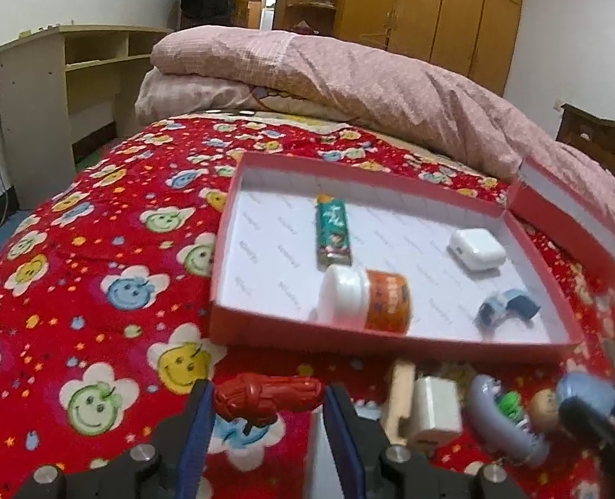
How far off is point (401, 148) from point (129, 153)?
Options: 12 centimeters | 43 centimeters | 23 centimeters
43 centimeters
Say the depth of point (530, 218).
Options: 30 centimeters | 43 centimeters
43 centimeters
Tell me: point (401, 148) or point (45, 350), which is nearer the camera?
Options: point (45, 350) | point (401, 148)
point (45, 350)
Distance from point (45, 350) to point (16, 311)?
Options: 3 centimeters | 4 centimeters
4 centimeters
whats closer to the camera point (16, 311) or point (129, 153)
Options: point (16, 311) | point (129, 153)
point (16, 311)
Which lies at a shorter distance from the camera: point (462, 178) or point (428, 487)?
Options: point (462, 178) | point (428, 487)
point (428, 487)
